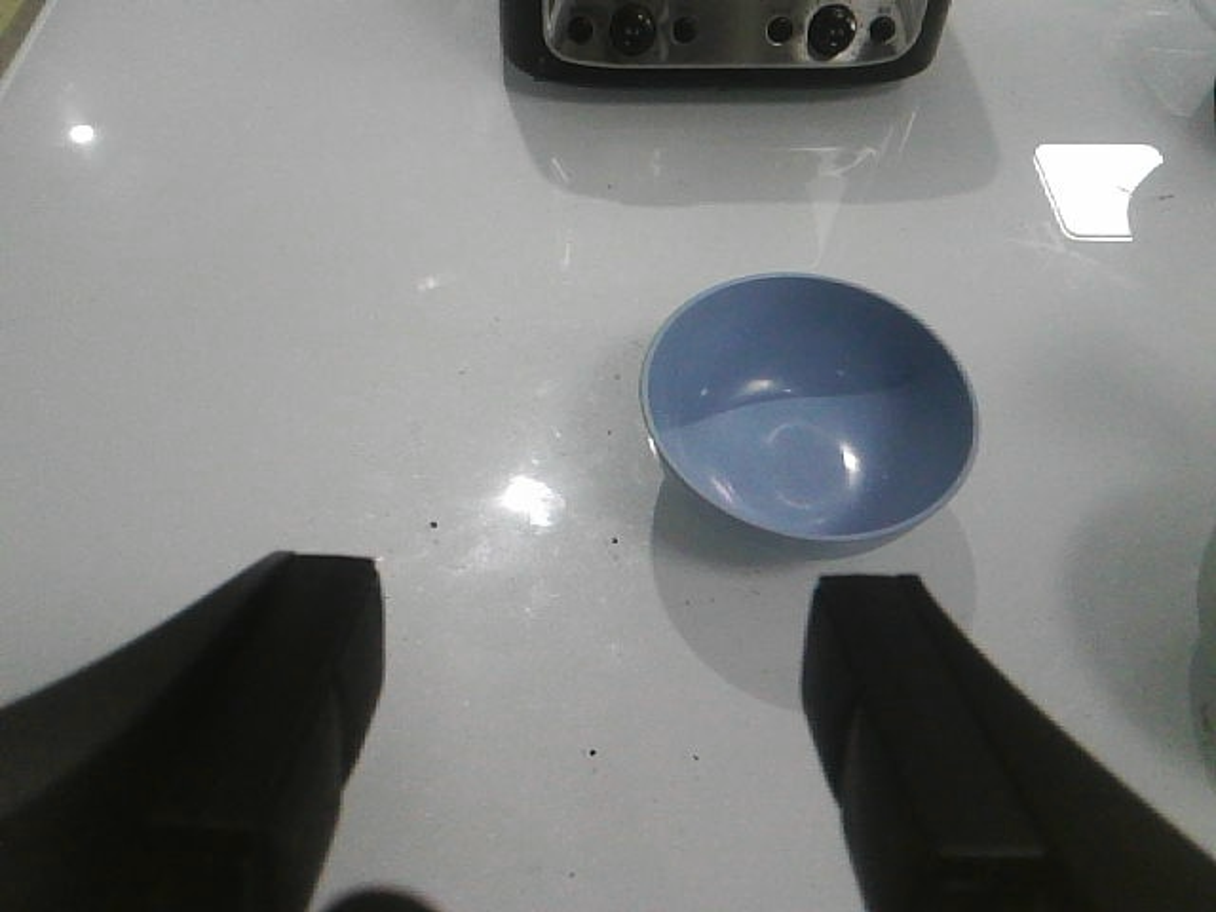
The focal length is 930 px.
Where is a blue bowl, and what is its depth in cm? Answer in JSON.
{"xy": [804, 403], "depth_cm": 43.4}
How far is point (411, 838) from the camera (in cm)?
33.0
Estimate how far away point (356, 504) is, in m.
0.406
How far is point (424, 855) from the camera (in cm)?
32.6
